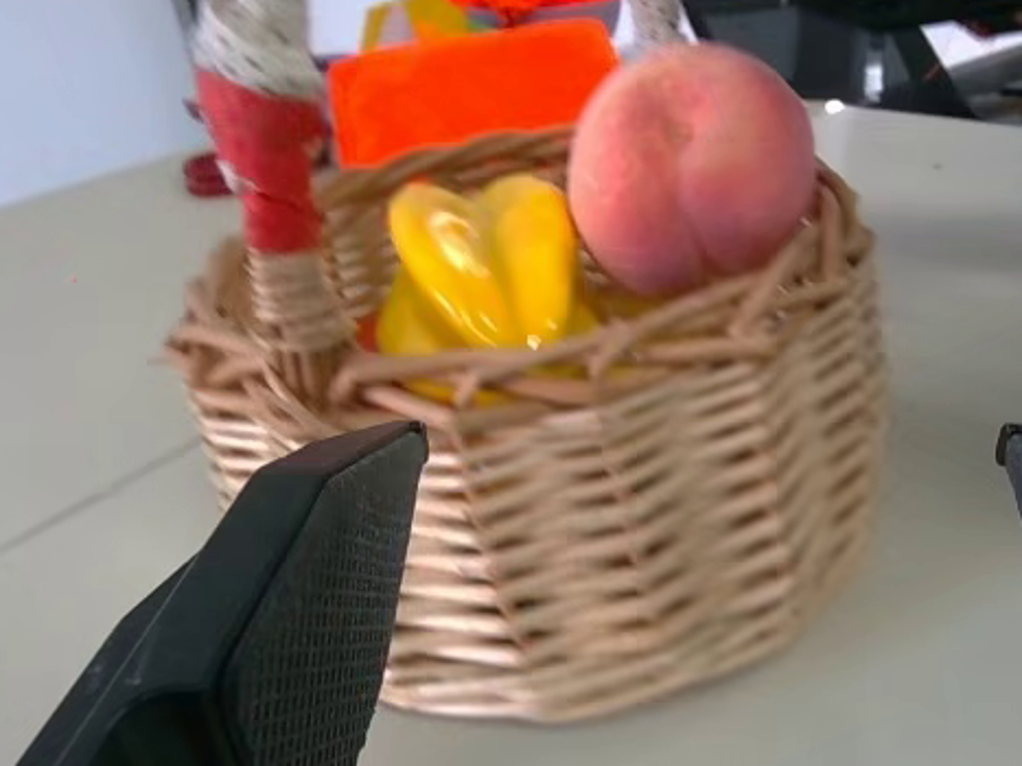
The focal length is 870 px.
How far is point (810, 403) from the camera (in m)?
0.21
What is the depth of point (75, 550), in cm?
28.4
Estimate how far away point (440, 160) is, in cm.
31.4
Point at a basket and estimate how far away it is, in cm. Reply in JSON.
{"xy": [648, 491], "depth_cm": 19.1}
